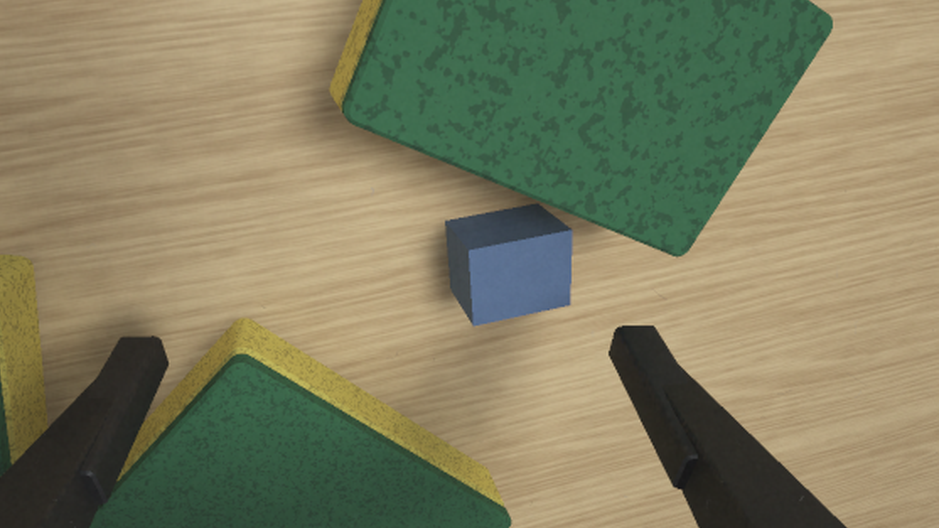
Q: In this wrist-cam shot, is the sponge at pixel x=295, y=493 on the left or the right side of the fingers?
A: Left.
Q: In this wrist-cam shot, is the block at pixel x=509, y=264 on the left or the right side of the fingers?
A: Right.
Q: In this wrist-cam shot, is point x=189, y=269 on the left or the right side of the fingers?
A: Left.
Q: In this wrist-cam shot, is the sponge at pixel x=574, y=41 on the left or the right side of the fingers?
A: Right.
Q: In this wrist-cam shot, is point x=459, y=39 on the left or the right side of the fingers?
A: Right.
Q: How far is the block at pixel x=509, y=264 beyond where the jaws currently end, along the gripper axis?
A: Approximately 19 millimeters.
